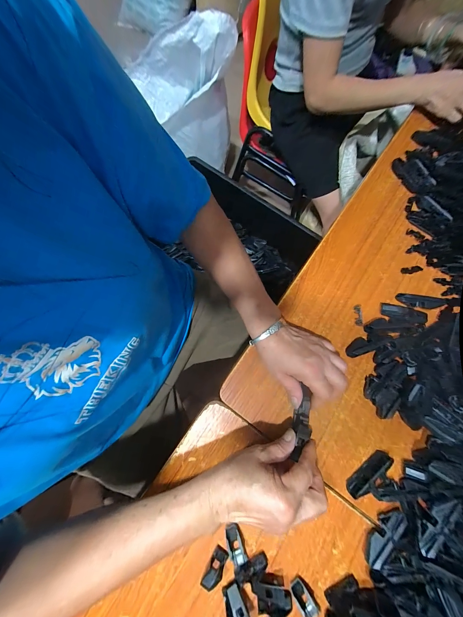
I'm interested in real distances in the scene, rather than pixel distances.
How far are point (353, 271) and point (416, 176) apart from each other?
0.25 meters

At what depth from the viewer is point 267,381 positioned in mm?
346

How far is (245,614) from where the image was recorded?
0.925ft

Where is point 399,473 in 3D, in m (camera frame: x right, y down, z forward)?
(0.236, 0.230, 0.328)

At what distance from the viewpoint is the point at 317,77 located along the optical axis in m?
0.46

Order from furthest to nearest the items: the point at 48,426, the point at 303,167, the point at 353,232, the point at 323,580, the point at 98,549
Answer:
the point at 303,167
the point at 353,232
the point at 323,580
the point at 98,549
the point at 48,426

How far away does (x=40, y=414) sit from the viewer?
0.19 meters

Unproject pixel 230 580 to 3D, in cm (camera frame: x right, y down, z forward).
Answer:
(-0.1, 33.7, 29.6)

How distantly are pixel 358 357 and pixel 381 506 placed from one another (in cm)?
19.6

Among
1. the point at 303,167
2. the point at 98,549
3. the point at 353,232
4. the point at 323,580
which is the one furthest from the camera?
the point at 303,167

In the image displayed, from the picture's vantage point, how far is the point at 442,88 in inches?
17.25

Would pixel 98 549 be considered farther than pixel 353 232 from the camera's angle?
No

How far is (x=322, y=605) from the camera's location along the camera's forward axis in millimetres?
295

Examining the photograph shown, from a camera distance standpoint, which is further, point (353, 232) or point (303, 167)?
point (303, 167)

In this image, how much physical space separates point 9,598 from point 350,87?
2.995ft

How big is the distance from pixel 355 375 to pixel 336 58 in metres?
0.72

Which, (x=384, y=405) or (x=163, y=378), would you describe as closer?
(x=384, y=405)

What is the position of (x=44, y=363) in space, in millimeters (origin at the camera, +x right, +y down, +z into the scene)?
(-143, 41, 170)

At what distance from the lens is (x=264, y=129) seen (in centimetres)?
70.3

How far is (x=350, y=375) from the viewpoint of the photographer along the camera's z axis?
1.157 ft

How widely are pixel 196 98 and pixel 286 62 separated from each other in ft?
0.89

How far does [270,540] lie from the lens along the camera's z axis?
1.001 feet

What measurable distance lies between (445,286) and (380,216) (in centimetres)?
16.9
